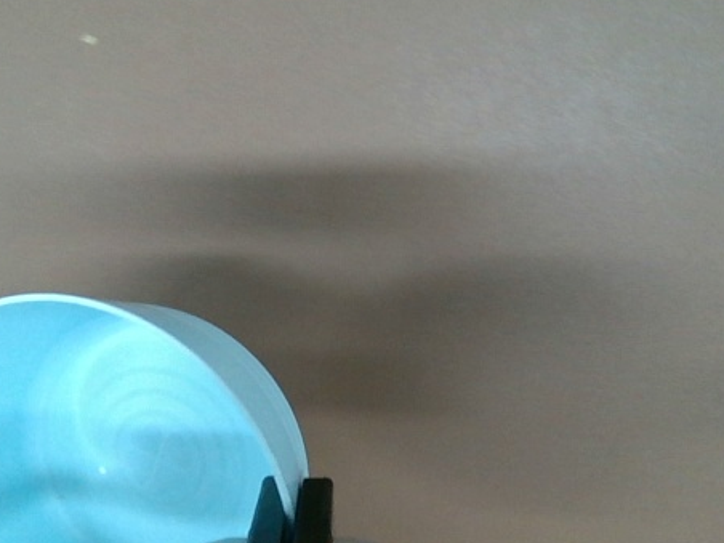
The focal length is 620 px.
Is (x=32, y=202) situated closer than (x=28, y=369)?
No

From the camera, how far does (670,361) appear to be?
0.27 meters

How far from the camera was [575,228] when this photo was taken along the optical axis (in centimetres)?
26.4

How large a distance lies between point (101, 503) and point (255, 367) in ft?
0.24

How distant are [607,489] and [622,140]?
0.515 ft

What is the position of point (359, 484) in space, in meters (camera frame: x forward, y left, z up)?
(0.303, 0.001, -0.105)

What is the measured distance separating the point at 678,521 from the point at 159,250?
0.27m

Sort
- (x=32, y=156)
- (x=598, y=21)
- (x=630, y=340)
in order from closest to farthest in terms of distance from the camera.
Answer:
(x=598, y=21) → (x=630, y=340) → (x=32, y=156)

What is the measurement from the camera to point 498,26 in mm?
252

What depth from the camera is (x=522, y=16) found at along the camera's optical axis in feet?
0.82

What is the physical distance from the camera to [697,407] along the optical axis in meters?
0.27

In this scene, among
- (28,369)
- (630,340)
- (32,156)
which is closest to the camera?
(28,369)

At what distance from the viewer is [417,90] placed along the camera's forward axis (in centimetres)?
26.2

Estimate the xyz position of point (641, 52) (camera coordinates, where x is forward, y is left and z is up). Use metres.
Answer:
(0.247, -0.109, 0.086)

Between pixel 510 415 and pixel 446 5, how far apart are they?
180mm

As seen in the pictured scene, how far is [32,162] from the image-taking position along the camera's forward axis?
29.3 cm

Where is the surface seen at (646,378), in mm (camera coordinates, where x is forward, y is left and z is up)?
(273, -124, -47)

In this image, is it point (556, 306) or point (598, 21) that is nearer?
point (598, 21)

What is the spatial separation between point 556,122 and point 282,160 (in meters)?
0.12

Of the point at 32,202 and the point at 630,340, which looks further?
the point at 32,202

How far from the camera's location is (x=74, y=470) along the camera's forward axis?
18.5 centimetres

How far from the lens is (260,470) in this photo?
183 millimetres

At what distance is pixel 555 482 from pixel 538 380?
51mm
